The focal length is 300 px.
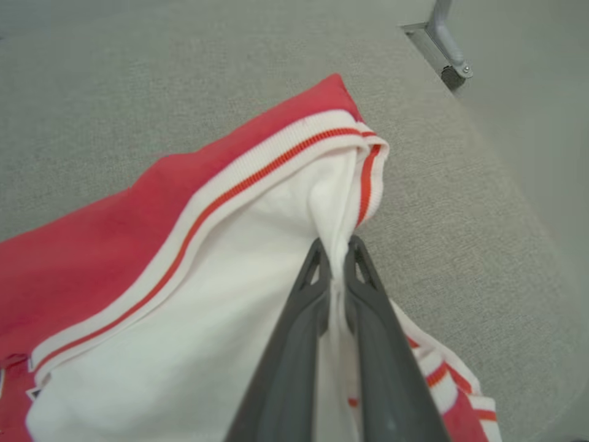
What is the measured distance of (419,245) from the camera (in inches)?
7.95

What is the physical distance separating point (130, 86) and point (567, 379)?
37.9 centimetres

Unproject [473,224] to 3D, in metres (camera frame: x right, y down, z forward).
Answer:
(0.130, 0.003, 0.208)

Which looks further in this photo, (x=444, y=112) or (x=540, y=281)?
(x=444, y=112)

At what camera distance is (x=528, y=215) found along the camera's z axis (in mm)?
208

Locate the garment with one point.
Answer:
[118,245]

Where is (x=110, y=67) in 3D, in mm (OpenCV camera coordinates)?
(-152, -127, 261)

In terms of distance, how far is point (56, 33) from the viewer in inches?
11.25

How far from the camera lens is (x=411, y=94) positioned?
25.4 centimetres

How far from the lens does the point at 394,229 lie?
0.205 meters

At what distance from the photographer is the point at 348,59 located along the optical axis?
0.887 ft

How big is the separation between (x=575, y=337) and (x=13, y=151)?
41.2 cm

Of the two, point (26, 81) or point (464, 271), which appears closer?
point (464, 271)

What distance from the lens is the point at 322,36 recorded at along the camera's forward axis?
28.4cm

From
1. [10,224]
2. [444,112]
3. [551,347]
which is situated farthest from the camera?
[444,112]

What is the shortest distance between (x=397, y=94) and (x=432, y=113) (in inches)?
1.33

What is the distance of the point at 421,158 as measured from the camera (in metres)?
0.227

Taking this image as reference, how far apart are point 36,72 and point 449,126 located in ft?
1.133
